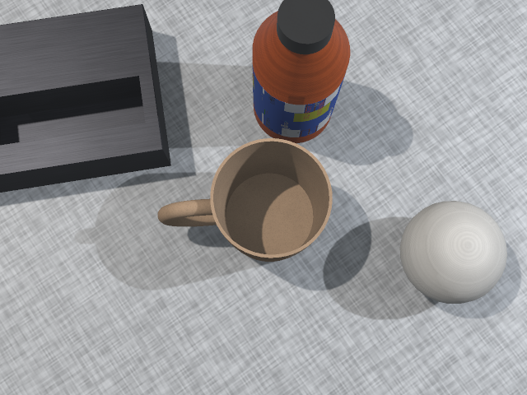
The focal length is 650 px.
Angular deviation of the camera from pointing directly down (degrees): 12
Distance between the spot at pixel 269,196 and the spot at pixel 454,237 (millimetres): 128
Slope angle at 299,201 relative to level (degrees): 0
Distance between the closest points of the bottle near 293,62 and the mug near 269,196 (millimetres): 18
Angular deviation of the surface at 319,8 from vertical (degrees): 90
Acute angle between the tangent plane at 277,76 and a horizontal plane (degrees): 60
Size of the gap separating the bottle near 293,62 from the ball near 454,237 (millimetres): 86
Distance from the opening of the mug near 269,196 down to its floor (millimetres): 62
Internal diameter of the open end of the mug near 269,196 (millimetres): 69
